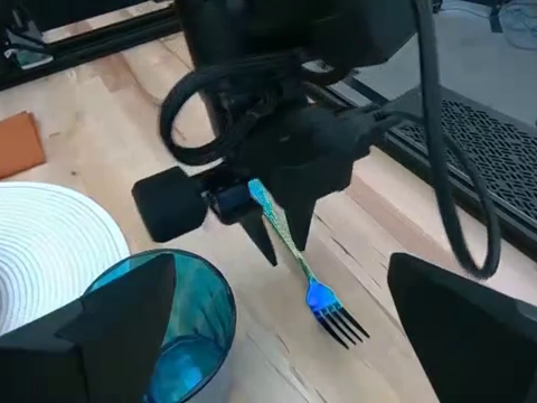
How far left or right should I steer the arm to line up with the fork at pixel (332, 317)? I need it in cm. Roughly is fine.
Answer:
6 to the right
If I'm looking through this camera, how far away is the fork at pixel (332, 317)? I need it in cm. Roughly is fine. Digits only.
Answer:
30
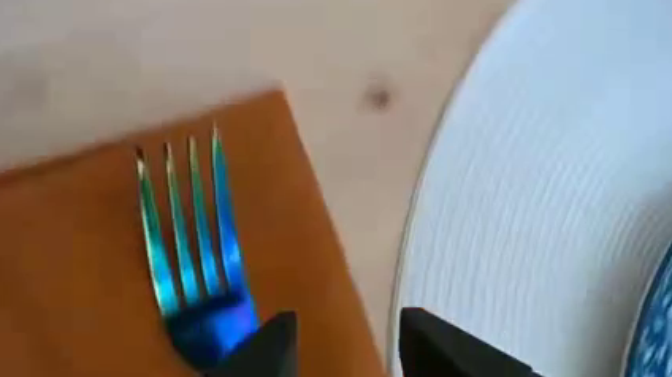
How far left or right should I steer the arm to line up with the fork at pixel (211, 319)? I need it in cm. Roughly is fine.
Answer:
4 to the left
If I'm looking through this camera, how far away is the fork at pixel (211, 319)? I need it in cm. Roughly is fine. Digits only.
Answer:
14
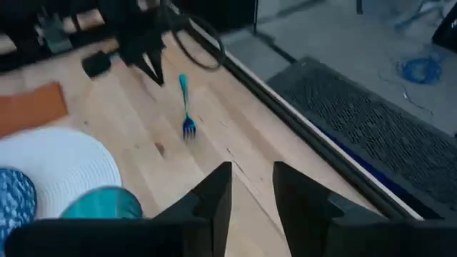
How far left or right should I steer the arm to line up with the fork at pixel (189, 126)? I need it in cm. Roughly is fine.
Answer:
9 to the left
If I'm looking through this camera, how far away is the fork at pixel (189, 126)? I need it in cm. Roughly is fine. Digits only.
Answer:
45
